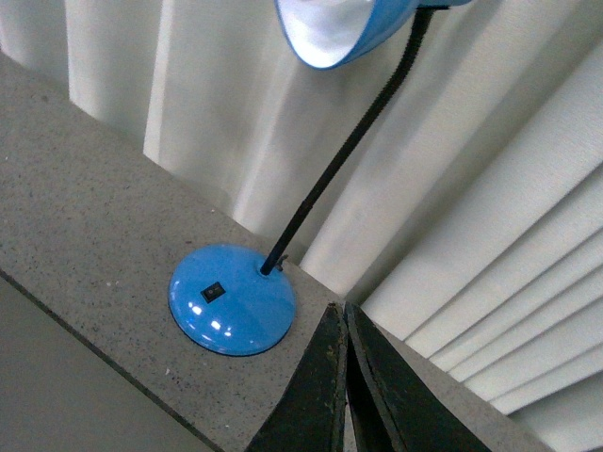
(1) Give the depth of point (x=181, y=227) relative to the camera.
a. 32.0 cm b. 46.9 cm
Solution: b
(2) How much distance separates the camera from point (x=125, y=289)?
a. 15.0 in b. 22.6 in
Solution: a
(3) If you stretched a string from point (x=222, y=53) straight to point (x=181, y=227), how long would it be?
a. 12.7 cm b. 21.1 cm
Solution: b
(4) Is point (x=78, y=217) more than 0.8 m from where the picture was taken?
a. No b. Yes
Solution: a
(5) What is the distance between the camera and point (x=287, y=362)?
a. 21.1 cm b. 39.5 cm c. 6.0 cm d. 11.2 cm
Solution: b
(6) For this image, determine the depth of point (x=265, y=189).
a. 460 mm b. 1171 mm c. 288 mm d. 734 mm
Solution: a
